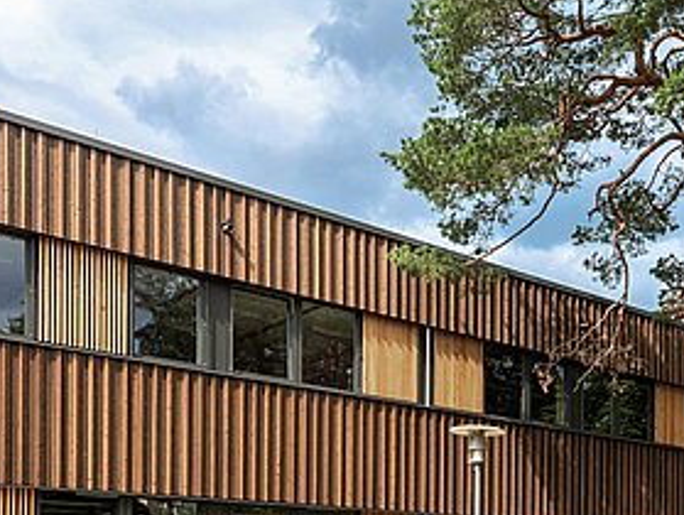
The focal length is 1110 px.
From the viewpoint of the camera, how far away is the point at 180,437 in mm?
15275

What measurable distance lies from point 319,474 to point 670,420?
979cm

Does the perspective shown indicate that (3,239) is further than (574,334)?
No

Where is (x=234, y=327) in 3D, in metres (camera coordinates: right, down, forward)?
(-1.59, 1.04, 16.33)

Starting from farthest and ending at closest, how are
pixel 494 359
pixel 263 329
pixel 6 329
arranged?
pixel 494 359 > pixel 263 329 > pixel 6 329

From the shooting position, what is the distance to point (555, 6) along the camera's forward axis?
1773 centimetres

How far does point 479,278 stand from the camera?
18630 mm

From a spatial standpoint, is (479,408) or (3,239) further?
(479,408)

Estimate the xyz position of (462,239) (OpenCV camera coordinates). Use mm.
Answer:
(1952, -286, 18088)

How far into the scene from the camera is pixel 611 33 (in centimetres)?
1761

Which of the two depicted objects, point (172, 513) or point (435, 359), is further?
point (435, 359)

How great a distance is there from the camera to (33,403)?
45.8 ft

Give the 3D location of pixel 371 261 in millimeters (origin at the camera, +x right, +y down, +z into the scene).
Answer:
(480, 72, 18106)

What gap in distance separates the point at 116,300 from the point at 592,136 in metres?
8.79

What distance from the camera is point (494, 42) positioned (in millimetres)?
18009

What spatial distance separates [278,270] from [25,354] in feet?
14.0

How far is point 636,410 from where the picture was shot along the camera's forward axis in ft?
74.3

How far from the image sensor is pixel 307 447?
16.7m

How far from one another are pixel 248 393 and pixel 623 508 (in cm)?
937

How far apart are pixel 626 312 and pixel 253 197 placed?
920 cm

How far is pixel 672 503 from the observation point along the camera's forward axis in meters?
22.9

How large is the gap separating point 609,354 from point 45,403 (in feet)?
31.9

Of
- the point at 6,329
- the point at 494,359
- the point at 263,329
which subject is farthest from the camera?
the point at 494,359
